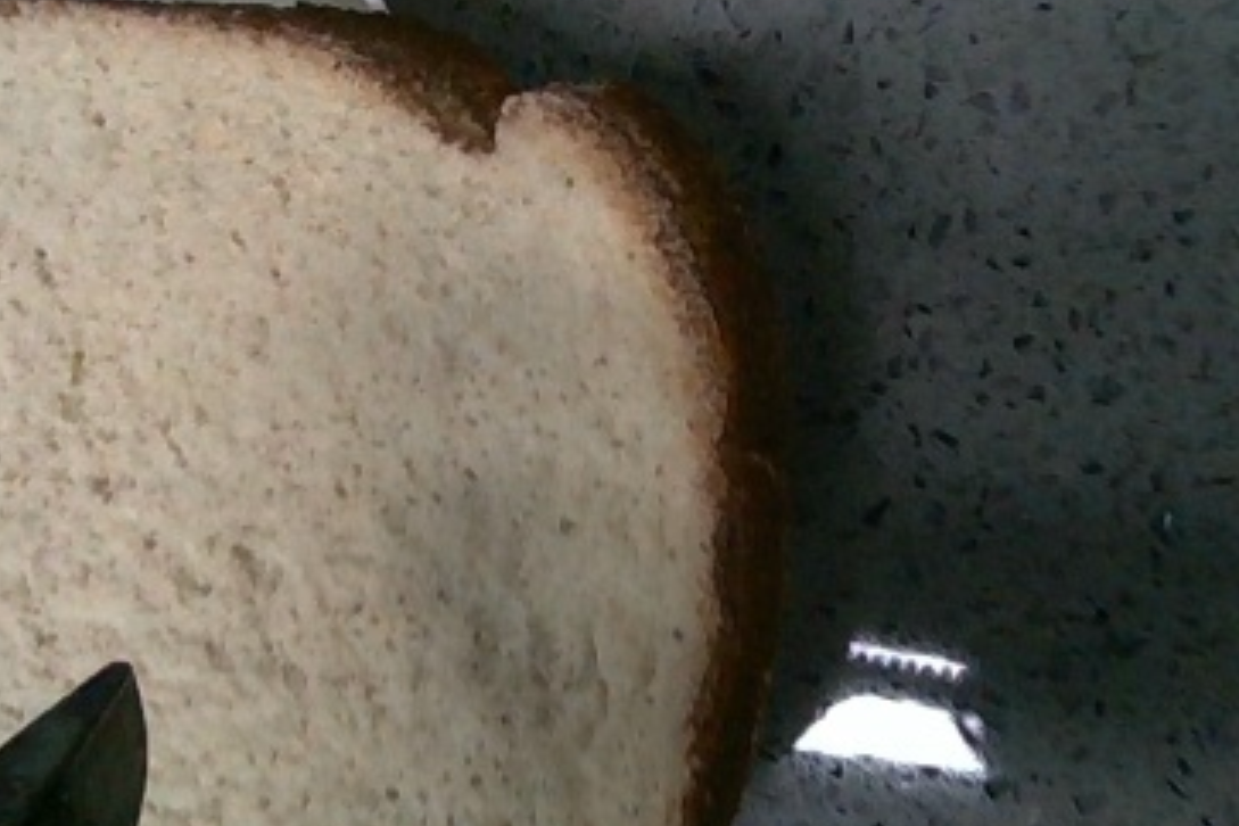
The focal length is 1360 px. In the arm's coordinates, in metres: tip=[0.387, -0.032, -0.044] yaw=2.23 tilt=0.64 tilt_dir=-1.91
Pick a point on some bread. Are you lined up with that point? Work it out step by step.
Bread: at (285, 366)
Spot straight below the gripper: (722, 669)
Gap right in the picture: about -0.047 m
Gap up in the picture: about 0.025 m
Picture right, in the arm's axes = (cos(yaw), sin(yaw)) = (cos(2.23), sin(2.23)) = (-0.612, 0.790)
Picture up, in the arm's axes = (-sin(yaw), cos(yaw)) = (-0.790, -0.612)
Move = gap right * picture right + gap up * picture up = -0.047 * (-0.612, 0.790) + 0.025 * (-0.790, -0.612) = (0.009, -0.052) m
Target = tip + move = (0.387, -0.032) + (0.009, -0.052) = (0.396, -0.084) m
Distance to move = sqrt(0.009^2 + (-0.052)^2) = 0.053 m
Lined up (within 0.02 m)? 0.053 >= 0.02, so no
